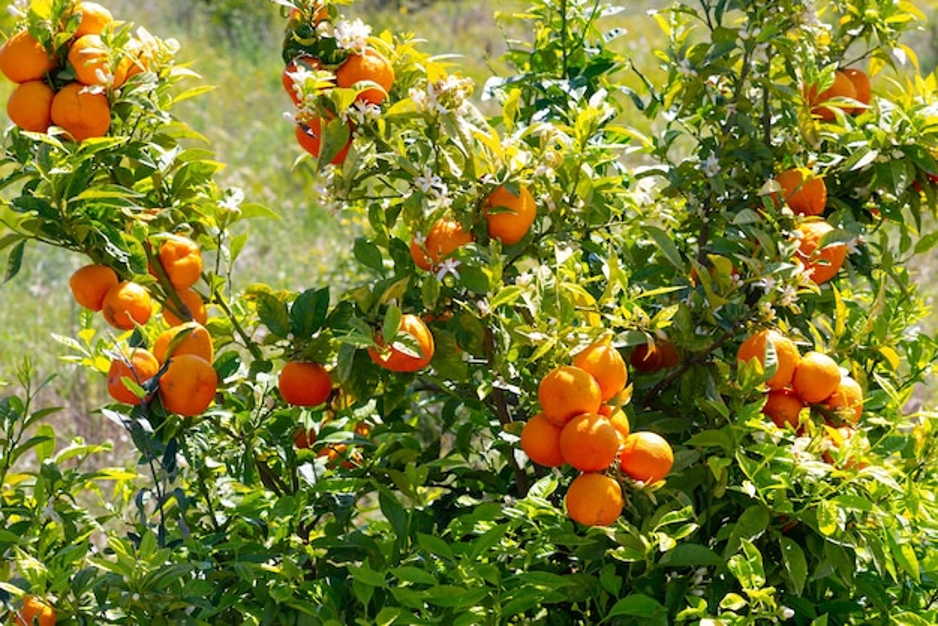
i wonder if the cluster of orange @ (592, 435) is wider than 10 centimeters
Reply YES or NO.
YES.
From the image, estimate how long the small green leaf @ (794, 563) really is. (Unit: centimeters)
6.6 centimeters.
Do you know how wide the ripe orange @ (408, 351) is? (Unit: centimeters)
6.8 centimeters.
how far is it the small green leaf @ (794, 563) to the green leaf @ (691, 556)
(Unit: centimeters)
11.6 centimeters.
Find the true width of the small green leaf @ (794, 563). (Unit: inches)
1.0 inches.
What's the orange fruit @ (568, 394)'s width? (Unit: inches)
2.6 inches.
